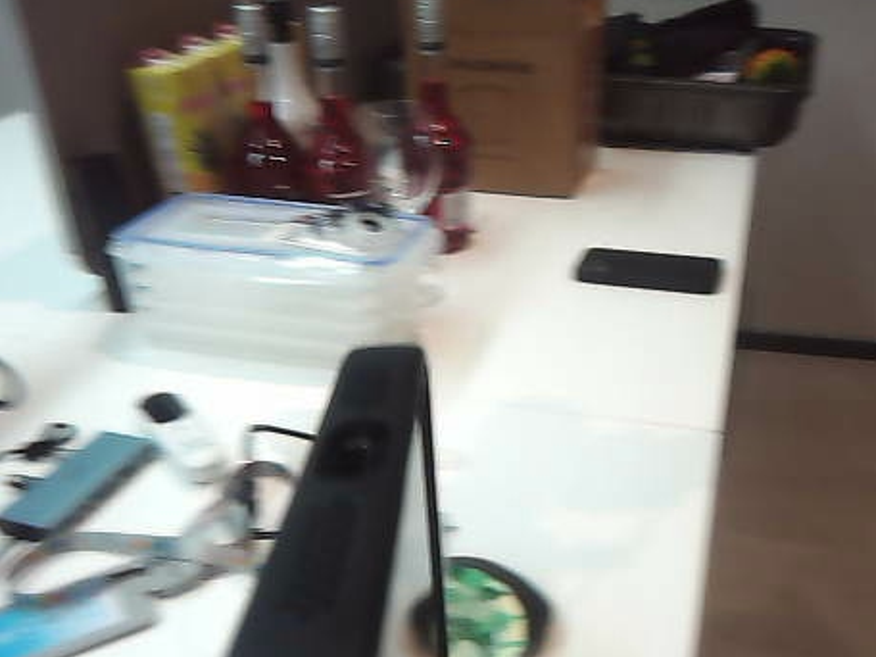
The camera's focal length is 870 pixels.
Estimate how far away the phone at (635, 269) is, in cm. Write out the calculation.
Physical size ~ 15.8 cm
Endpoints: (579, 264), (719, 277)
Size in the image = sqrt((719 - 579)**2 + (277 - 264)**2) = 141 px
Depth = focal length * physical size / size in the image = 870 * 15.8 / 141 = 97.5 cm
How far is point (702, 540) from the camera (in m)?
0.619
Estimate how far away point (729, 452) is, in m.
2.038
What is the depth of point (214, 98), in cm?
98.9
